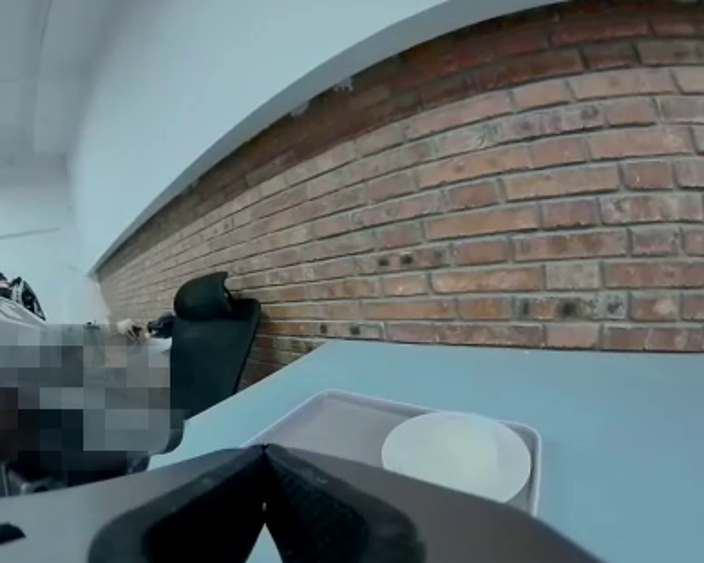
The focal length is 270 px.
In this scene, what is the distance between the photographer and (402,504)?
0.063 metres

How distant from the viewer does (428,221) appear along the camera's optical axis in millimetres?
644

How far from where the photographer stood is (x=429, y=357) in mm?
606

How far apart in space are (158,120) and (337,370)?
4.016ft

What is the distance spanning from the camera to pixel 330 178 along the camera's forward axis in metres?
0.745

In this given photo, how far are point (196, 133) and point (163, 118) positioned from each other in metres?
0.298

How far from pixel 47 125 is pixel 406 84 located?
3.595 metres

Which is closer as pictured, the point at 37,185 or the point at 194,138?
the point at 194,138

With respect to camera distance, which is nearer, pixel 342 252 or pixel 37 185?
pixel 342 252

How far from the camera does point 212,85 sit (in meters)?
0.707

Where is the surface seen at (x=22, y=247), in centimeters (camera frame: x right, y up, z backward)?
(-382.7, 56.4, -176.1)

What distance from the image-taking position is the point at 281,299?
0.907 meters

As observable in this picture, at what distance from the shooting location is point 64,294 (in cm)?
213.3

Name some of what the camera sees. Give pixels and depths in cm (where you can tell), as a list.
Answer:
- brick wall (560,205)
- tray (315,420): 36.5 cm
- bowl (460,455): 26.9 cm

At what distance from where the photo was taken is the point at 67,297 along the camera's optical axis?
2.165 meters

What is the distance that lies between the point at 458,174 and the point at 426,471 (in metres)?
0.561

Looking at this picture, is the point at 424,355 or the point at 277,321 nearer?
the point at 424,355

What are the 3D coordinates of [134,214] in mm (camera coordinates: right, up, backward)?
(-1129, 398, -1150)
